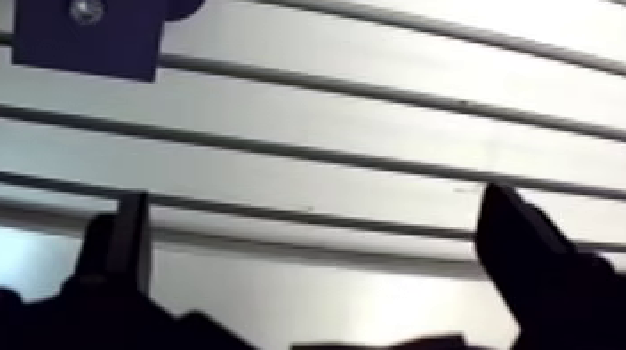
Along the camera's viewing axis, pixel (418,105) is 44.8cm out.
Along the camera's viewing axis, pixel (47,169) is 42.6cm out.
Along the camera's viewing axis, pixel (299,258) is 48.7cm out.
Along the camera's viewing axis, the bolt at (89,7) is 30.6cm out.
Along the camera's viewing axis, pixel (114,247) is 13.4cm out.
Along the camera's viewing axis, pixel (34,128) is 41.0cm out.
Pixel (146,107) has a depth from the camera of 41.6cm.
